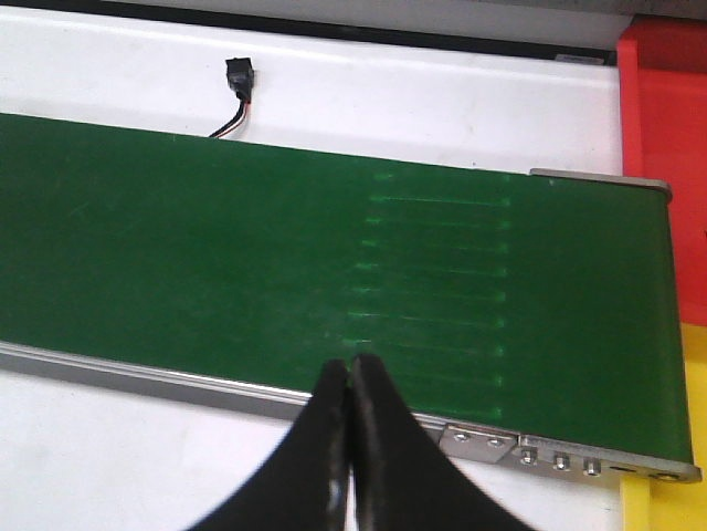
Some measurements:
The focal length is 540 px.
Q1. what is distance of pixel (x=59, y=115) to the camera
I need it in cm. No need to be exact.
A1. 46 centimetres

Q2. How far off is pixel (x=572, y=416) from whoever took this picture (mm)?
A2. 253 millimetres

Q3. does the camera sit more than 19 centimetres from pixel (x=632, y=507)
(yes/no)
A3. yes

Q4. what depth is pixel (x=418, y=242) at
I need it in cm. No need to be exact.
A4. 30 centimetres

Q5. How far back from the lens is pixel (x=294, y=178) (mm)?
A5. 326 millimetres

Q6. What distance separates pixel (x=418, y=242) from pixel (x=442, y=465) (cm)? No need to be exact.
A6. 23 centimetres

